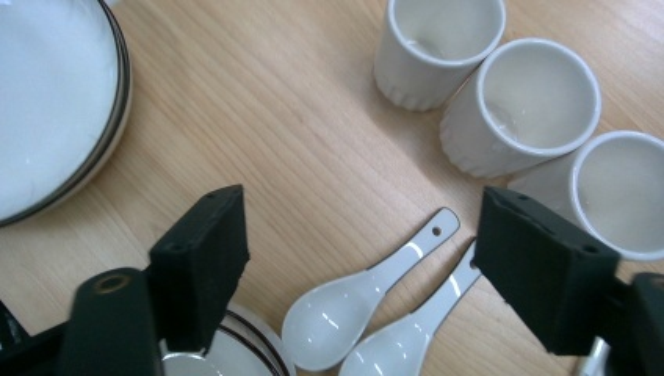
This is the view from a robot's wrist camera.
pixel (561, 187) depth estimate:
17 centimetres
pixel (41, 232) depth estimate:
22 centimetres
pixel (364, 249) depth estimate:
22 centimetres
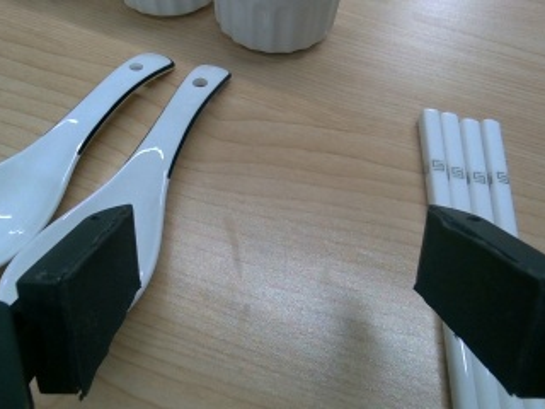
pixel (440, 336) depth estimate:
13 centimetres
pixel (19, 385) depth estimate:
4 centimetres
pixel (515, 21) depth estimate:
21 centimetres
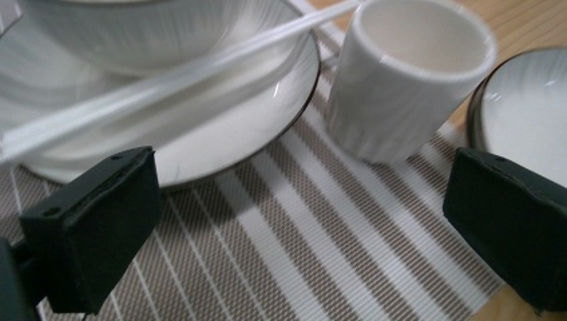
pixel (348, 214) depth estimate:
15 centimetres
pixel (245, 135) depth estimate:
16 centimetres
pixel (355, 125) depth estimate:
15 centimetres
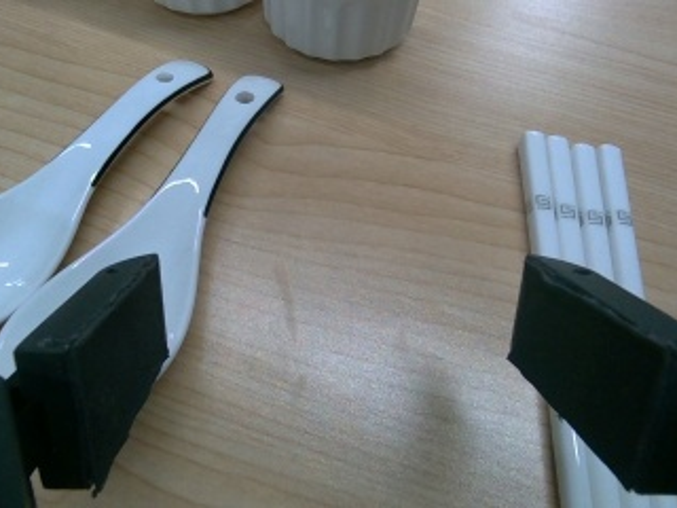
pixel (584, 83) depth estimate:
19 centimetres
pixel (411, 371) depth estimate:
13 centimetres
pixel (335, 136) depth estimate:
17 centimetres
